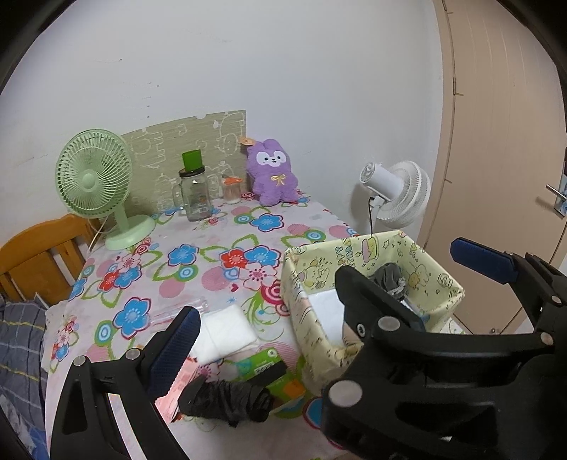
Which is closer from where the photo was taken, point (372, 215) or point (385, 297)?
point (385, 297)

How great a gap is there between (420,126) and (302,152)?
699mm

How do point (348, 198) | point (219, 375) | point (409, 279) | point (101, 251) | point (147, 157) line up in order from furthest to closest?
point (348, 198) → point (147, 157) → point (101, 251) → point (409, 279) → point (219, 375)

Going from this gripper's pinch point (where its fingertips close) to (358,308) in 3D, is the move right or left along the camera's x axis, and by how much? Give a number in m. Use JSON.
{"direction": "right", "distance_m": 0.027}

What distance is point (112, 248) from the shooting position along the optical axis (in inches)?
17.87

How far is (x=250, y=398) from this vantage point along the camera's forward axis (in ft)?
0.555

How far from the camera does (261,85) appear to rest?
0.541m

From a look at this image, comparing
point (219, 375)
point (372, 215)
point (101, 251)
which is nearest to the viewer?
point (219, 375)

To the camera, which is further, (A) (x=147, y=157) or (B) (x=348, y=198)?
(B) (x=348, y=198)

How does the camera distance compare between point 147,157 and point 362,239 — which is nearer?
point 362,239

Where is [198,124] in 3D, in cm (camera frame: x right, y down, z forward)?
(-26.2, -37.0, 54.3)

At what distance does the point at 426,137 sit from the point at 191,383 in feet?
4.382

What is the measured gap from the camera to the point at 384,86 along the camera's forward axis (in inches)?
26.23

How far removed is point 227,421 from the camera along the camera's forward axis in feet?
0.588

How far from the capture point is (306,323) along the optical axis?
200mm

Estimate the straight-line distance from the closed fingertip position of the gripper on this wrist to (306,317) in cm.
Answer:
7.8

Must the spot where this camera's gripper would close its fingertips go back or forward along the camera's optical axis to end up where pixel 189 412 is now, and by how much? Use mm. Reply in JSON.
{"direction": "forward", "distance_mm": 19}

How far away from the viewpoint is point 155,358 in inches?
2.59

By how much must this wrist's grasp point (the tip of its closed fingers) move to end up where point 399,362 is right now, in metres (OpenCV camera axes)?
(0.032, -0.003, -0.082)

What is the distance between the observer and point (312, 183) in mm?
809

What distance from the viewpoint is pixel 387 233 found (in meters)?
0.313

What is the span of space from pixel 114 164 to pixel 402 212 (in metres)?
0.868

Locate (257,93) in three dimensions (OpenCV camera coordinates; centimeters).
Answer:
(-8.8, -47.9, 55.5)

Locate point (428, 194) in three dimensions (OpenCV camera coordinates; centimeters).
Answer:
(51.4, -19.2, 65.0)

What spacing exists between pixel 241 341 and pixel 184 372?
8.7 centimetres

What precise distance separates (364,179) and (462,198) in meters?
0.654

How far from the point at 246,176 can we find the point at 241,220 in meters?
0.220
